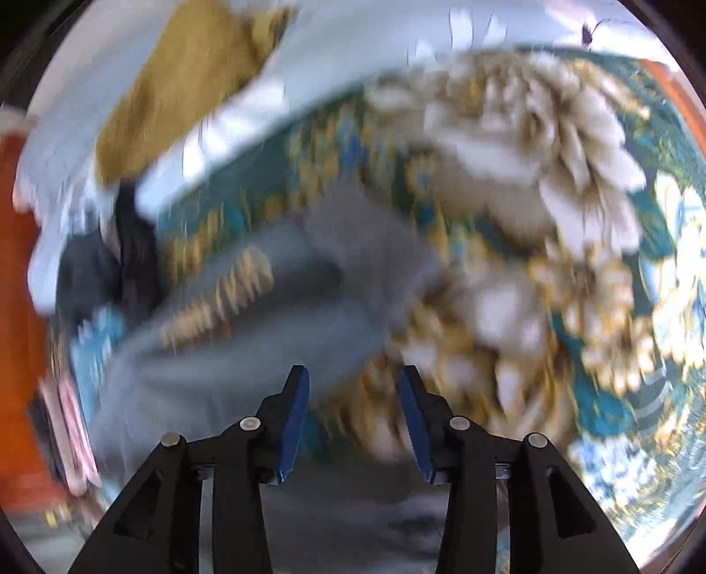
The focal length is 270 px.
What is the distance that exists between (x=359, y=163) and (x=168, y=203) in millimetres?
251

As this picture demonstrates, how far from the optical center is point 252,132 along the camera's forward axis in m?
0.216

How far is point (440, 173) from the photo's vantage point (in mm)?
180

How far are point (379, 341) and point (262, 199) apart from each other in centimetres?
16.2

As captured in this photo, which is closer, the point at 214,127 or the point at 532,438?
the point at 532,438

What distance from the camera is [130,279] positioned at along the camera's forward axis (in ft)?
0.834

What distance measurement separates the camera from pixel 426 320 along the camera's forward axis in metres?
0.180

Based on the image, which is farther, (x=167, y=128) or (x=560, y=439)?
(x=167, y=128)

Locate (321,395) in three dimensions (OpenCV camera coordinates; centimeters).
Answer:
(-2.4, 7.0, 19.8)

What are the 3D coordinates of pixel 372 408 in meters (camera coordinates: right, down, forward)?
(0.014, 0.076, 0.187)

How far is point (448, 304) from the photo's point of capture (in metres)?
0.176

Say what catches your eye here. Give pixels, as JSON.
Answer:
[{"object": "blanket", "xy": [595, 397]}]

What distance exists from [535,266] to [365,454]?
0.613ft

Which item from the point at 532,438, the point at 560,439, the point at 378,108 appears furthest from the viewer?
the point at 378,108

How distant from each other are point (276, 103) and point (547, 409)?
1.116ft

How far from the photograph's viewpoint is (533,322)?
0.517ft

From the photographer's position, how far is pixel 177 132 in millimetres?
206

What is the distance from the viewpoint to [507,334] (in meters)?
0.163
